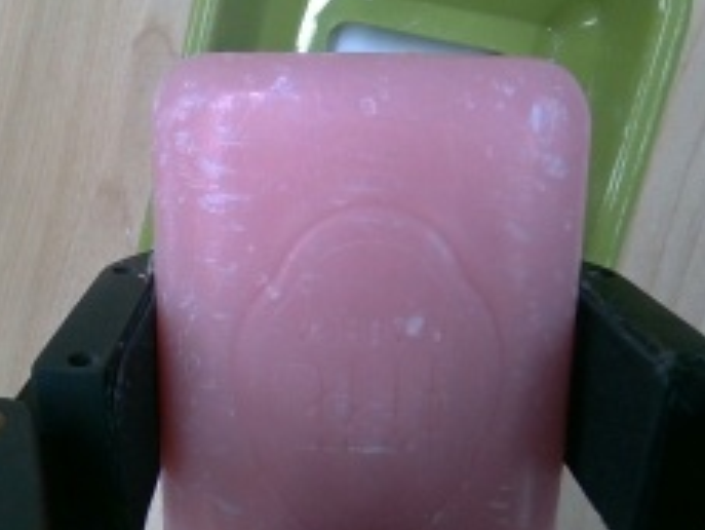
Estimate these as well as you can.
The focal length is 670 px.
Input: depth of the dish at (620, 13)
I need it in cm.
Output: 13.5 centimetres
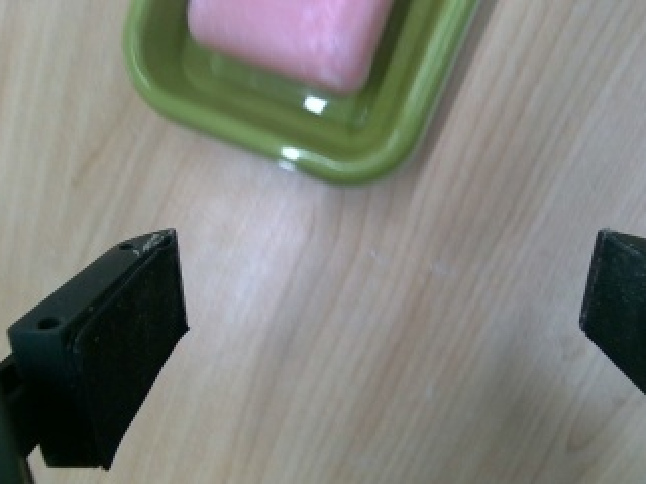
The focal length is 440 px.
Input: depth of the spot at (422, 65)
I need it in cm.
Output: 11.8 centimetres
